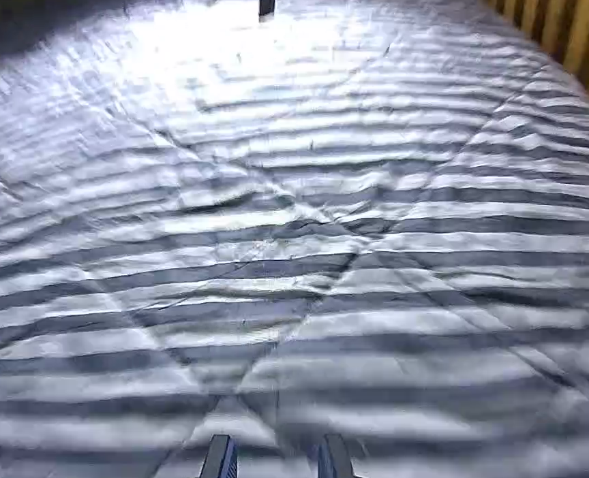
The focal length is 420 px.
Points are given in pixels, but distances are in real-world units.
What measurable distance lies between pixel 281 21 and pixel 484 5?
0.280 metres

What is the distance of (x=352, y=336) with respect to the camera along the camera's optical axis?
16.0 cm

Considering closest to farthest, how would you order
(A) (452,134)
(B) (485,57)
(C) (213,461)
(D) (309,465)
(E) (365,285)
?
(C) (213,461)
(D) (309,465)
(E) (365,285)
(A) (452,134)
(B) (485,57)

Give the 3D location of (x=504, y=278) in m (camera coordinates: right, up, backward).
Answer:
(0.096, -0.014, -0.173)

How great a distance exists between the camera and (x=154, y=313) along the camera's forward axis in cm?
17.4

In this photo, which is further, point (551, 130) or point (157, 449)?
point (551, 130)

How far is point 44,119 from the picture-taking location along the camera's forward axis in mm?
304

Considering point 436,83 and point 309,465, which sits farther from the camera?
point 436,83

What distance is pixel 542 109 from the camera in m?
0.270

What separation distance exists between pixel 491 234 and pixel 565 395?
8.5 cm

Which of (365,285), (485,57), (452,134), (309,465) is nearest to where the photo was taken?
(309,465)

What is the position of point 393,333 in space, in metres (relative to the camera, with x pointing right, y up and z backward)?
(0.039, -0.036, -0.159)

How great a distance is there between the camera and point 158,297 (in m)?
0.179

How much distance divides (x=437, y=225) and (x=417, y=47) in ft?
0.732

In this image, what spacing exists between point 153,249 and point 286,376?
95 millimetres

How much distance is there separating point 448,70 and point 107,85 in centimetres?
28.5

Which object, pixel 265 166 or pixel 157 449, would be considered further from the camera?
pixel 265 166

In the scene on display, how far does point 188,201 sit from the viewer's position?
218 mm

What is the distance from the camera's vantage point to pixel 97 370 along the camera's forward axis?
157mm

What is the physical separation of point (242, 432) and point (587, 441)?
13.7cm

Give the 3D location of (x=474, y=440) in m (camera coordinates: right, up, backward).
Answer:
(0.066, -0.069, -0.127)

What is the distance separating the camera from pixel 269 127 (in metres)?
0.257

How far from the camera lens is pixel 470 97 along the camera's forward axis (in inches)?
10.90
